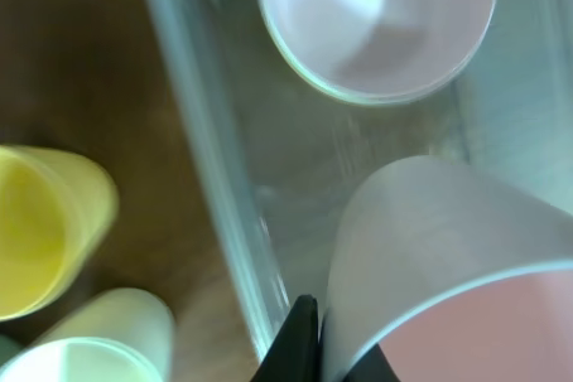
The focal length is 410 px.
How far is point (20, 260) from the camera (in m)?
0.20
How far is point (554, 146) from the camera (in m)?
0.30
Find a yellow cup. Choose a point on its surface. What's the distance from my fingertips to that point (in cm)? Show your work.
Where the fingertips would meet: pixel (326, 316), depth ≈ 9.5 cm
Yellow cup: pixel (20, 201), depth ≈ 22.1 cm
Ahead = object depth − fingertip depth = 22.1 − 9.5 = 12.6 cm
Right of the fingertips ≈ -16.8 cm
Down from the fingertips ≈ -1.7 cm
Total distance = √(ahead² + right² + down²) = √(12.6² + (-16.8)² + (-1.7)²) = 21.1 cm
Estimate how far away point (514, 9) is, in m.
0.28
